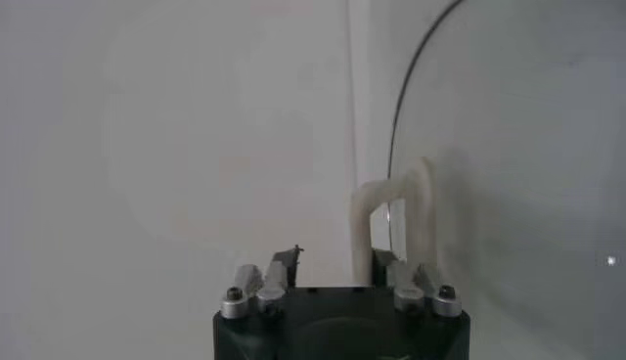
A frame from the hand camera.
From where the picture was taken, the surface at (x=146, y=281) is about 49.6 centimeters away.
From the viewpoint of this photo, the surface at (x=504, y=144) is 15.6 centimeters away.
Measured from the camera, the surface at (x=566, y=148) is 12.2 centimeters away.
As for the surface at (x=589, y=129) and the surface at (x=171, y=75), the farther away is the surface at (x=171, y=75).
The distance of the surface at (x=247, y=85) from the surface at (x=146, y=281) is about 34.1 centimeters.
Of the surface at (x=565, y=252) and the surface at (x=247, y=85), nearest the camera position is the surface at (x=565, y=252).
